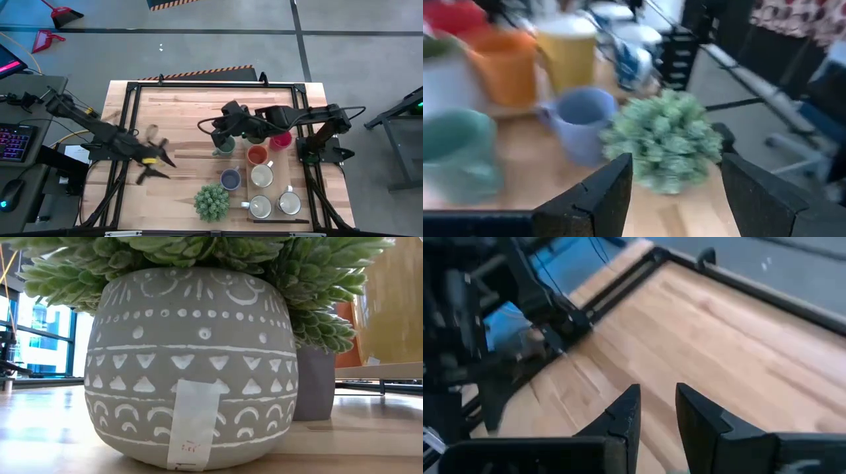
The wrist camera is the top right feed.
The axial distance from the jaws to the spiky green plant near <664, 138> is 6.3 inches.
